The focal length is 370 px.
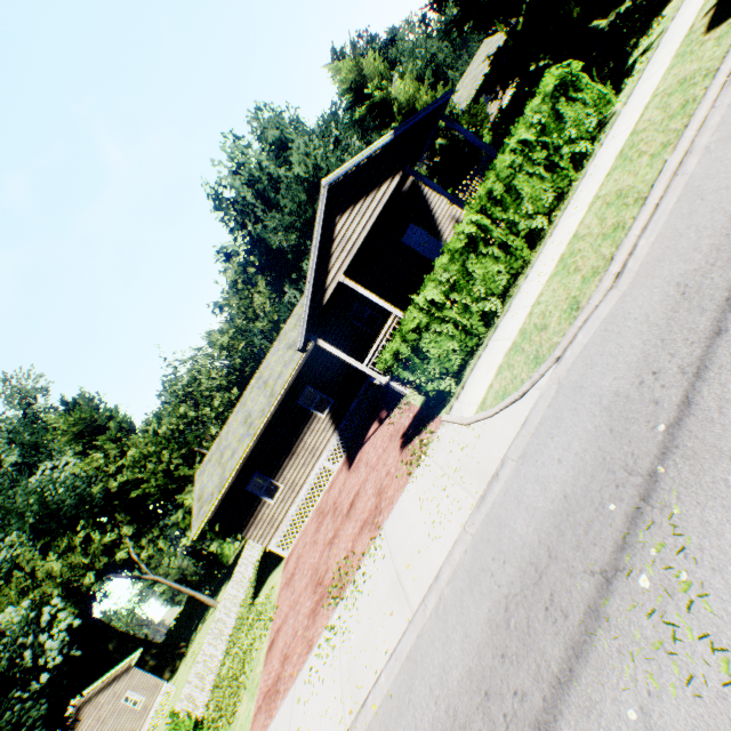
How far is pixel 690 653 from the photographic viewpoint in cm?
263

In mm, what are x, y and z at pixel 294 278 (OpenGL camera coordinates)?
(-10248, 12543, -52469)

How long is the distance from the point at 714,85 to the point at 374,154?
10.1 metres

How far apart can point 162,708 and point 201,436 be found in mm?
24095

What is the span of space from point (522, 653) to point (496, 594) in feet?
2.50

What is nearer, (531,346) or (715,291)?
(715,291)

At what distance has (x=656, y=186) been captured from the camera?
609 centimetres

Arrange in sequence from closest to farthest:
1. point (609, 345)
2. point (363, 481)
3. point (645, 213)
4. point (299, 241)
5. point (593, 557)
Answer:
point (593, 557) → point (609, 345) → point (645, 213) → point (363, 481) → point (299, 241)

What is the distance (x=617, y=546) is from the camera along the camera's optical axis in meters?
3.53

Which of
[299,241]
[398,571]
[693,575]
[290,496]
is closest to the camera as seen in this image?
[693,575]

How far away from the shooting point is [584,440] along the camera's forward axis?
15.2 feet

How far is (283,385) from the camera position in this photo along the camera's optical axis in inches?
677

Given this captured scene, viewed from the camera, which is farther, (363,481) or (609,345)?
(363,481)

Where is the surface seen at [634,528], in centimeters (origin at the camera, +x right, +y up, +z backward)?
(256, -155, -347)

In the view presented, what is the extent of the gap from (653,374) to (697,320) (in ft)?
2.38

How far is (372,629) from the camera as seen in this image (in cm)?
676

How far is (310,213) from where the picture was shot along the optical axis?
160 ft

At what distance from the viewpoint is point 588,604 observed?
347cm

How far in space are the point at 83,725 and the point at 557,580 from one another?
40313mm

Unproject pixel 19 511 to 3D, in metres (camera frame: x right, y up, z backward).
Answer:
(-34.24, -14.43, -36.22)

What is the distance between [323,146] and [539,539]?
165 ft

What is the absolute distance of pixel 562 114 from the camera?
9.91m
